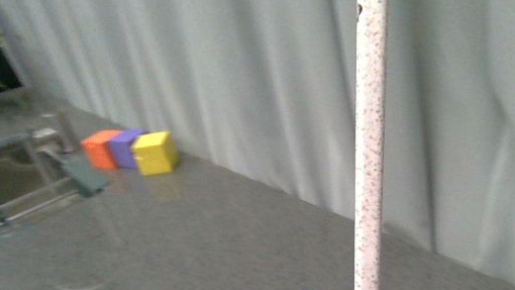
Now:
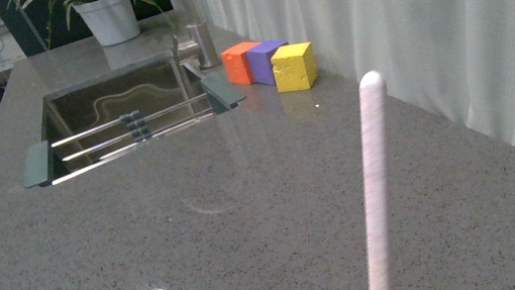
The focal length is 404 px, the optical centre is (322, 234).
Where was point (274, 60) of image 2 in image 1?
[134, 148]
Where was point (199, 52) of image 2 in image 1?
[58, 138]
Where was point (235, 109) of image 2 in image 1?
[101, 194]
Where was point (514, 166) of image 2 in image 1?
[332, 228]
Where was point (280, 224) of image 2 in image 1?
out of view
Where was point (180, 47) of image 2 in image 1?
[37, 135]
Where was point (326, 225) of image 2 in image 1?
out of view
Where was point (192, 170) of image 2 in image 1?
[60, 257]
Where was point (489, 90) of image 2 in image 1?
[309, 172]
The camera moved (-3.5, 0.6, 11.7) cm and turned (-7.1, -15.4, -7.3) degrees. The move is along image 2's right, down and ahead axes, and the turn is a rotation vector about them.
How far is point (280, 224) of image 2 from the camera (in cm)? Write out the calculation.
Match in image 1: out of view, so can't triangulate
Depth ≈ 43.5 cm
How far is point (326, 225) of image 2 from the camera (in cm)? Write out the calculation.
Match in image 1: out of view, so can't triangulate
Depth ≈ 41.7 cm
